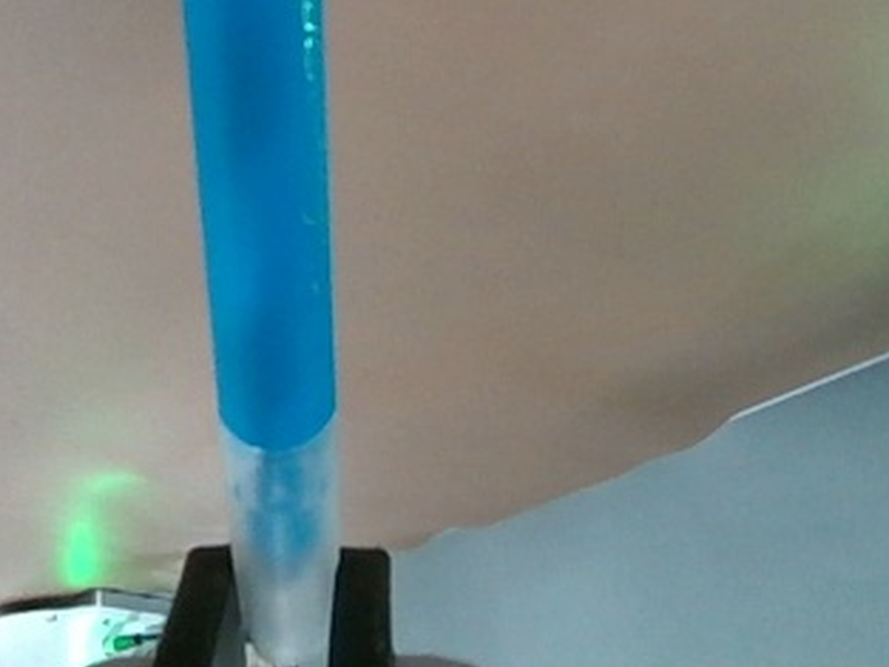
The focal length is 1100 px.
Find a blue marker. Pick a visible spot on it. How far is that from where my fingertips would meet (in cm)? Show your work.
Where the fingertips would meet: pixel (286, 606), depth ≈ 16.4 cm
Blue marker: pixel (240, 7), depth ≈ 9.9 cm
Forward = object depth − fingertip depth = 9.9 − 16.4 = -6.5 cm
Right of the fingertips ≈ 0.0 cm
Down from the fingertips ≈ -7.8 cm
Total distance = √(forward² + right² + down²) = √((-6.5)² + 0.0² + (-7.8)²) = 10.2 cm
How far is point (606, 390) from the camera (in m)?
0.721
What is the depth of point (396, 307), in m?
0.591
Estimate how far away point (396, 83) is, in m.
0.422
